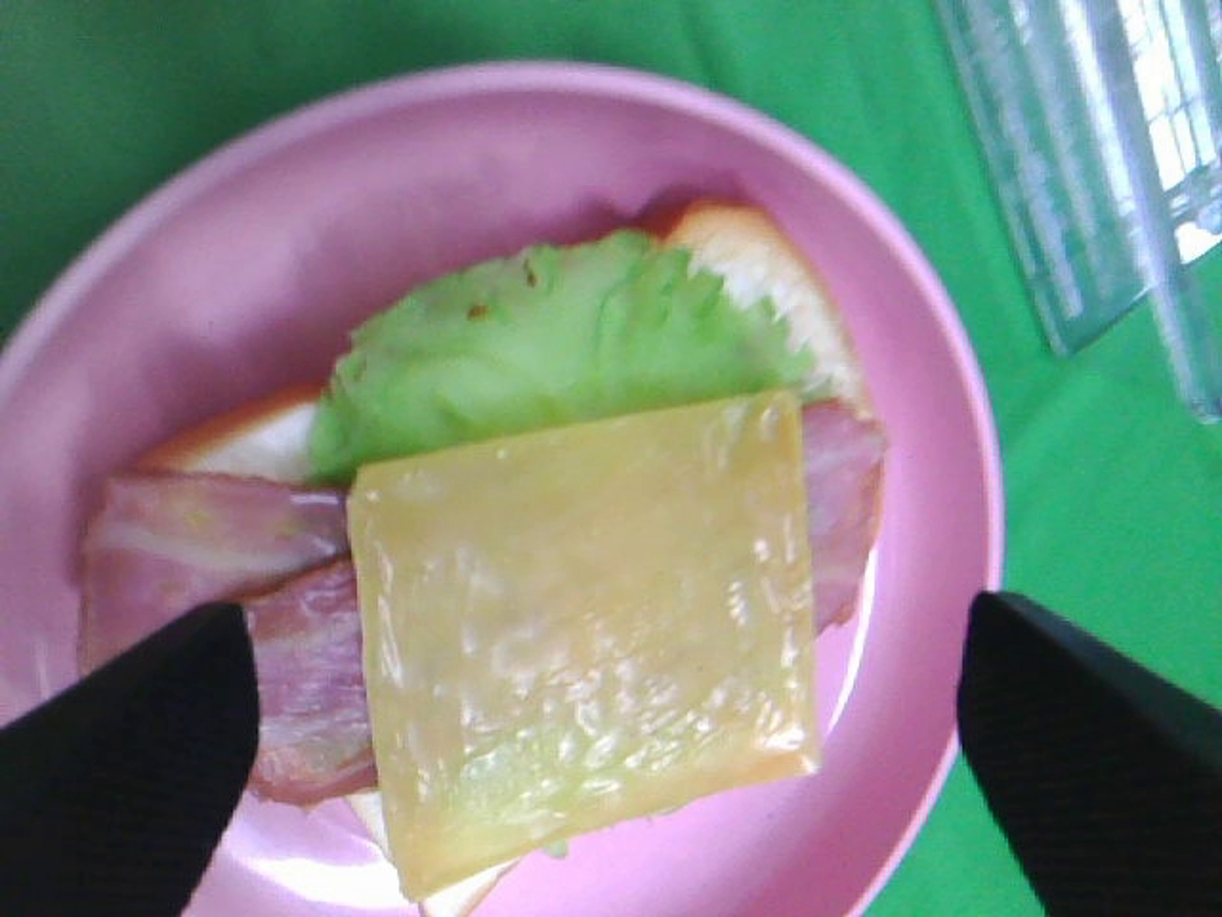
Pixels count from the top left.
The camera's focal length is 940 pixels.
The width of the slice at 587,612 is 0.088 m.
